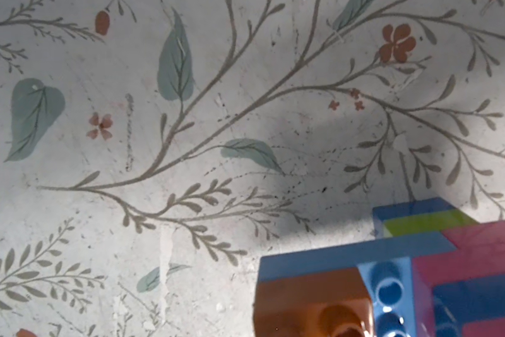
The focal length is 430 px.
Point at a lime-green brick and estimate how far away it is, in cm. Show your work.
Location: (414, 224)
Edges: (383, 229), (468, 216)
Apparent span = √((468 - 383)² + (229 - 216)²) = 86 px
True span ≈ 3.1 cm
Distance from the camera = focal length · true span / apparent span = 430 · 3.1 / 86 = 15.5 cm
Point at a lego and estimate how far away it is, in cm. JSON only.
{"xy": [313, 313], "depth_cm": 11.2}
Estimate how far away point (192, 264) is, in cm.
18.4
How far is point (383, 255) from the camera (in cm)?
13.5
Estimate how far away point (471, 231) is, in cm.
14.2
